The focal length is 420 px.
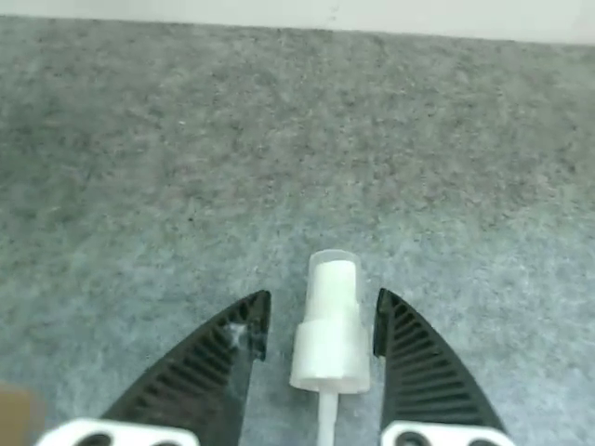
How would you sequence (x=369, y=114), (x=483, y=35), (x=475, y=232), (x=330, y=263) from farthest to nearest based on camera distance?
1. (x=483, y=35)
2. (x=369, y=114)
3. (x=475, y=232)
4. (x=330, y=263)

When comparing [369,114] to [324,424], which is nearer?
[324,424]

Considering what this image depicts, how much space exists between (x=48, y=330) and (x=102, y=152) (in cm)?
6.9

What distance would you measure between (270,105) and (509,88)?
0.372 ft

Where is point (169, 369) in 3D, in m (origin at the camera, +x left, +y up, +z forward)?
(0.029, -0.031, 0.089)

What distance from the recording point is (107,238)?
0.149 m

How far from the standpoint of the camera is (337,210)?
0.162m

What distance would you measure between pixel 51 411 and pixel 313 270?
0.090 meters

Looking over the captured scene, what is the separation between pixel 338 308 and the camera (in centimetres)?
12.9

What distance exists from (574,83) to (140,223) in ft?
0.687

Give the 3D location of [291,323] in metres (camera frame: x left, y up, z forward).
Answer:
(0.006, -0.034, 0.141)

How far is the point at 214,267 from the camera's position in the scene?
14.8 centimetres

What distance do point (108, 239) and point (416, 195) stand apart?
4.62 inches

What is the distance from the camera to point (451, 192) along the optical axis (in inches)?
6.70

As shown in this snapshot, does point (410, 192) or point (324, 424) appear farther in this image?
point (410, 192)

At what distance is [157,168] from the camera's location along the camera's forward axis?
16.4 centimetres

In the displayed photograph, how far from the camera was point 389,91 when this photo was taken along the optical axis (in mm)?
192

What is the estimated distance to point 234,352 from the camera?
0.331ft

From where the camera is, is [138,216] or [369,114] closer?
[138,216]

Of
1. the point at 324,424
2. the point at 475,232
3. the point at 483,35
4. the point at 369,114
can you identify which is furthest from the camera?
the point at 483,35

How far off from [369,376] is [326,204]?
67 millimetres

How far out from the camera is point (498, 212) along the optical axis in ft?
0.550

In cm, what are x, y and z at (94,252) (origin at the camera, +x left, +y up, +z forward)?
(7.5, -1.0, 14.7)
